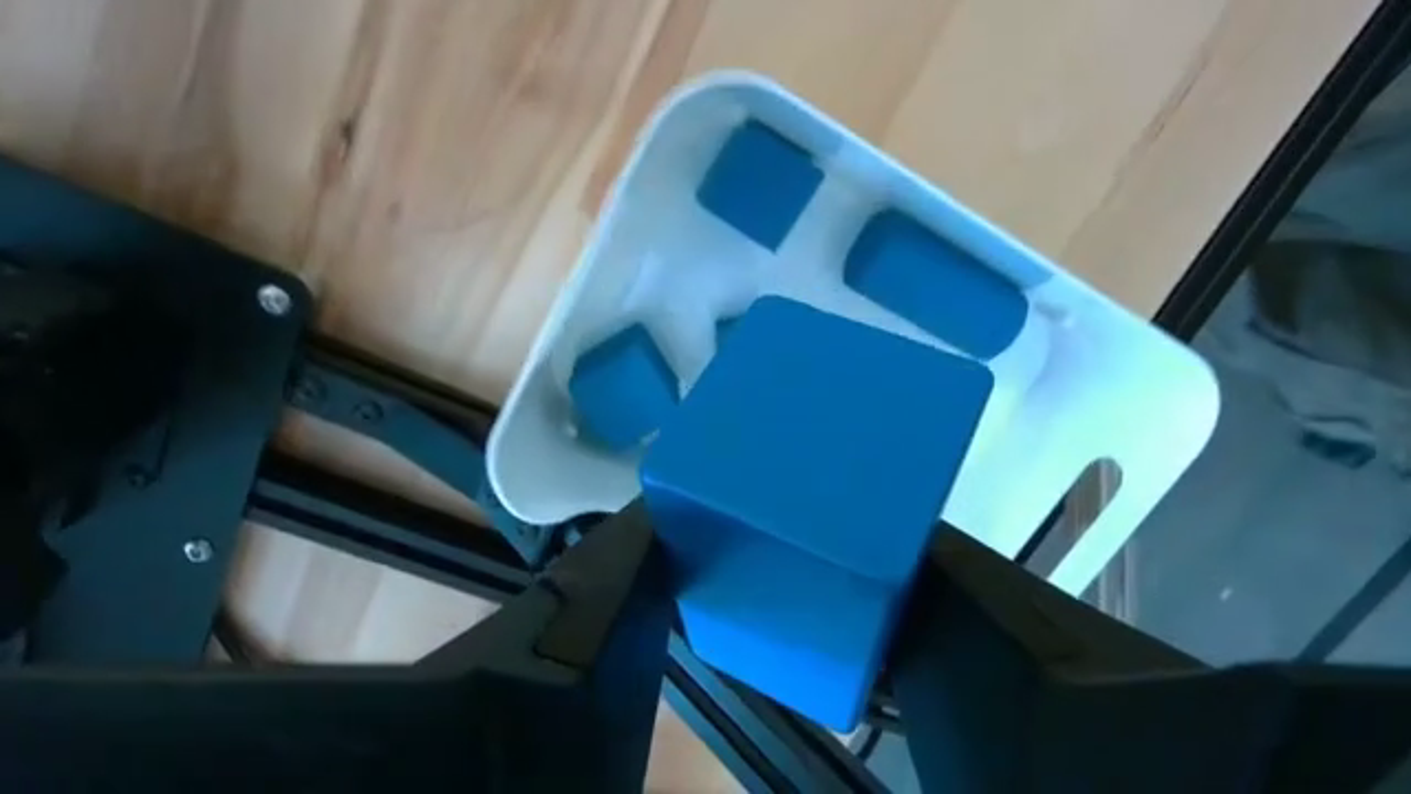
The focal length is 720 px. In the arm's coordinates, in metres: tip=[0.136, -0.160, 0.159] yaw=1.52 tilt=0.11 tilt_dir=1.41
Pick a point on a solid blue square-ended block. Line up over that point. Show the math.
Solid blue square-ended block: at (761, 179)
Where the gripper would land: (776, 528)
Error right in the image ≈ 0.021 m (measured parallel to the ground, though from here the point appears left of the landing spot)
Error up in the image ≈ 0.043 m
Image right, in the arm's axes = (cos(yaw), sin(yaw)) = (cos(1.52), sin(1.52)) = (0.051, 0.999)
Image up, in the arm's axes = (-sin(yaw), cos(yaw)) = (-0.999, 0.051)
Move = error right * image right + error up * image up = 0.021 * (0.051, 0.999) + 0.043 * (-0.999, 0.051) = (-0.042, 0.023) m
Target = tip + move = (0.136, -0.160) + (-0.042, 0.023) = (0.094, -0.137) m
Length of the move = sqrt((-0.042)^2 + 0.023^2) = 0.048 m
Already lined up (within 0.02 m)? 0.048 >= 0.02, so no
